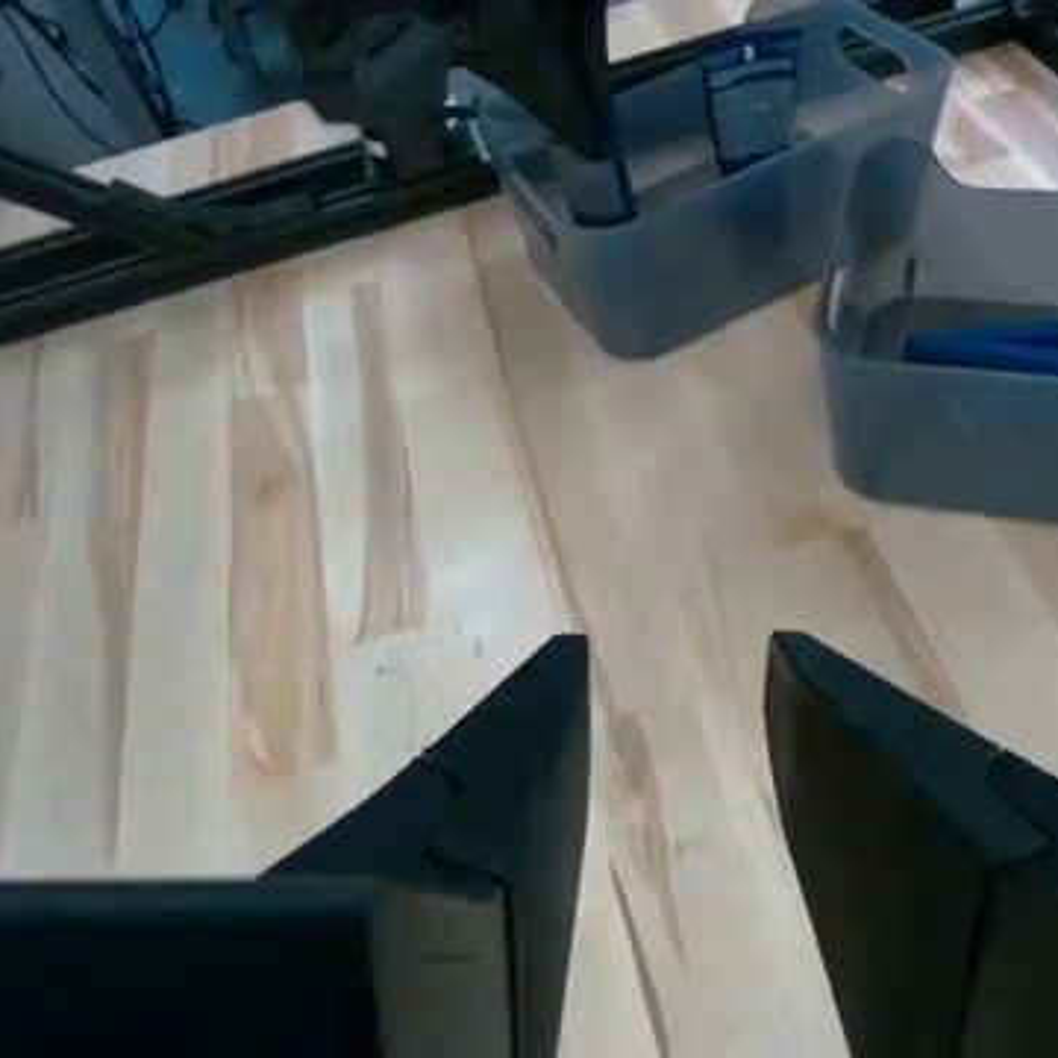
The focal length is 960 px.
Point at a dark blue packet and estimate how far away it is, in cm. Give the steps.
Position in the image: (747, 60)
Edges: (705, 104), (793, 99)
Span in the image = √((793 − 705)² + (104 − 99)²) = 88 px
Physical span ≈ 4.1 cm
Depth = focal length × physical span / span in the image = 960 × 4.1 / 88 = 44.7 cm
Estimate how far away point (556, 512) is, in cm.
41.2
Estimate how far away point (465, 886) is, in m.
0.06
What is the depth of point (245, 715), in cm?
37.5
